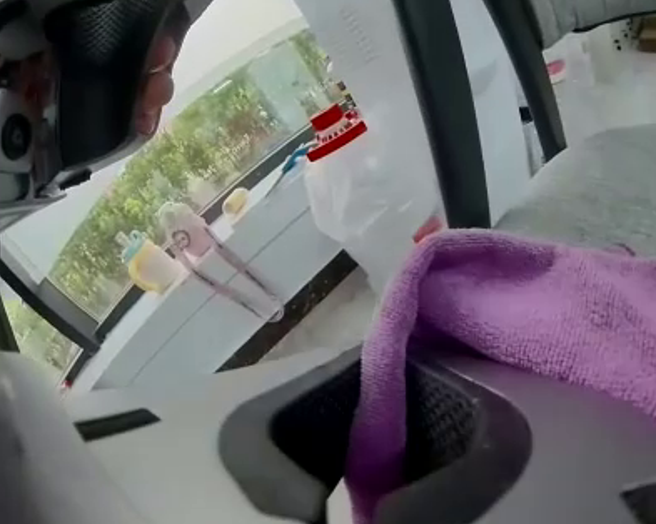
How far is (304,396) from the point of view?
7.5cm

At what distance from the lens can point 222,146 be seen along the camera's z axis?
100.2cm

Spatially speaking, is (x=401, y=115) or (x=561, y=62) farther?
(x=561, y=62)

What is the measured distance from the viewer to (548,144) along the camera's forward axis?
17.4 cm

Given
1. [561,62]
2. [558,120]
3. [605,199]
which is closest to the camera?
[605,199]

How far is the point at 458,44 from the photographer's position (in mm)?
97

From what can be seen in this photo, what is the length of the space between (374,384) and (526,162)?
0.815 metres

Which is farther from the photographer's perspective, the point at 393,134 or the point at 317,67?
the point at 317,67

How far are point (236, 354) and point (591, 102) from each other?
180.6cm

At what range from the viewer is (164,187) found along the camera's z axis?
1.012 m

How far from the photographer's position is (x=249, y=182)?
934 millimetres

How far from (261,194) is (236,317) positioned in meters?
0.397

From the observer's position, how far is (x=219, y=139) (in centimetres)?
98.6

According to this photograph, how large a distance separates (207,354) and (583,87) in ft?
6.371

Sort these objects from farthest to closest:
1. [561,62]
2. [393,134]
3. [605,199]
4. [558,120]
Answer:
[561,62] > [393,134] > [558,120] > [605,199]

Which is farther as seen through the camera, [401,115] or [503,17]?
[401,115]

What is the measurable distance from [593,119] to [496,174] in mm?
715

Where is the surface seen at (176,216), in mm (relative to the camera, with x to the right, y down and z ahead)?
(-439, -117, 692)

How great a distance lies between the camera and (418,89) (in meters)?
0.112

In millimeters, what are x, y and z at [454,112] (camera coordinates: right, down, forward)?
(71, -86, 116)

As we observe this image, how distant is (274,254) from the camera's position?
0.785m

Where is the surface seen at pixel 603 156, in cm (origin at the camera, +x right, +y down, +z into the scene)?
(21.3, -7.6, 11.2)

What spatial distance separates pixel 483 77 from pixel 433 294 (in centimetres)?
55.4
